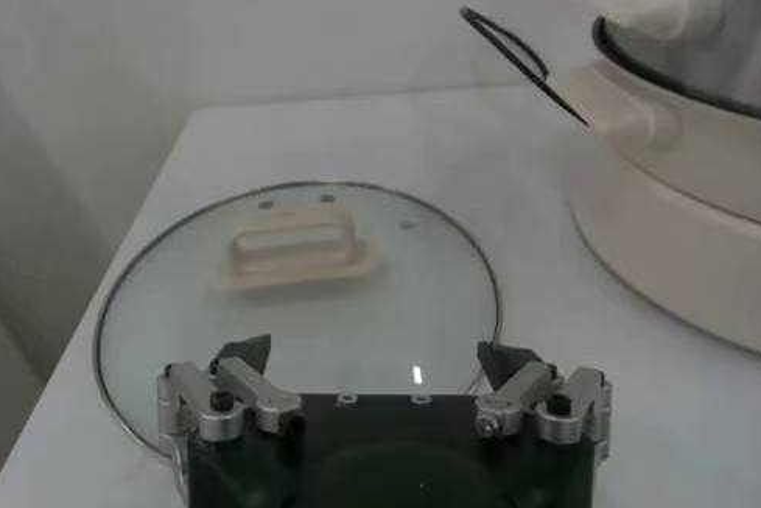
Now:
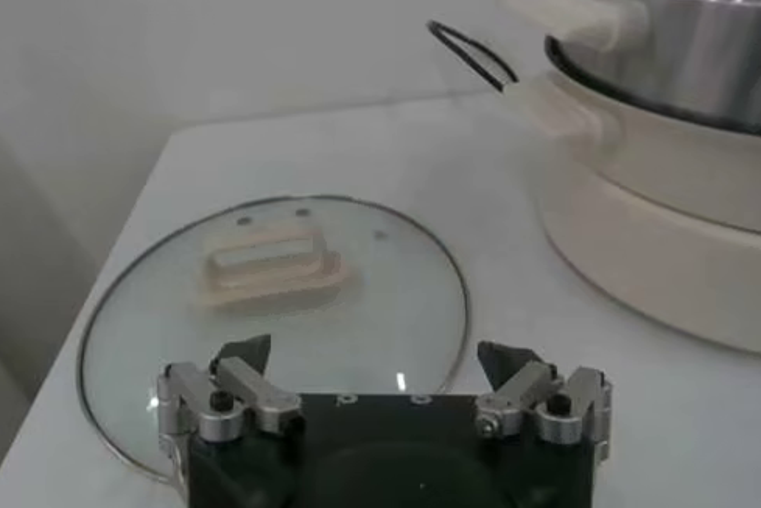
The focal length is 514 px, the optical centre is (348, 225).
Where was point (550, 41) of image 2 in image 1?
[598, 29]
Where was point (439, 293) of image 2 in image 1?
[467, 288]
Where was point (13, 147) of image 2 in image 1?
[31, 122]
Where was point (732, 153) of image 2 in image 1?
out of view
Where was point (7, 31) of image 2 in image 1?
[30, 3]
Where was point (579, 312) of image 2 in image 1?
[613, 313]
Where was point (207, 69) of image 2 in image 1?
[231, 49]
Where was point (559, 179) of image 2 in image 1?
[597, 175]
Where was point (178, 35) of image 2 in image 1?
[203, 13]
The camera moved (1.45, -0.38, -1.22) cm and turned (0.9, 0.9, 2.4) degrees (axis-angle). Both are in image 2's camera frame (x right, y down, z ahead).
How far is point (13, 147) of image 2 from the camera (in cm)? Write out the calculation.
In image 1: (31, 122)
Lens distortion: small
Corrected for the turn = (31, 122) rotated by (-0.9, -0.9, -2.4) degrees = (17, 143)
Parallax in x = 17 - 13 = 4 px, too small to triangulate
Depth ~ 66.0 cm
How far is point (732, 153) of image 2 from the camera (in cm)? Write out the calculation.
In image 1: out of view, so can't triangulate
Depth ~ 26.3 cm
